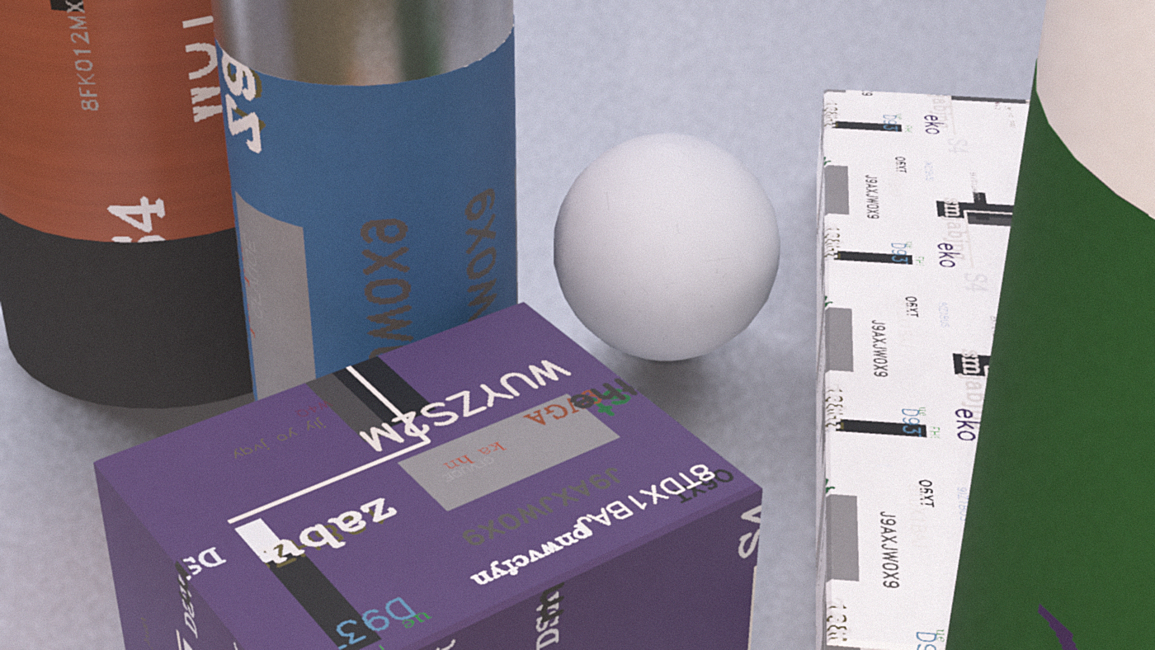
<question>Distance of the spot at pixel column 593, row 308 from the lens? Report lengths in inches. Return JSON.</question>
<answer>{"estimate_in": 14.9}</answer>
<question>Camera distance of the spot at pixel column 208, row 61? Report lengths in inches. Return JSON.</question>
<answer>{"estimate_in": 13.6}</answer>
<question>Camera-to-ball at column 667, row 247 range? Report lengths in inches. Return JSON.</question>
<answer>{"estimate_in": 14.5}</answer>
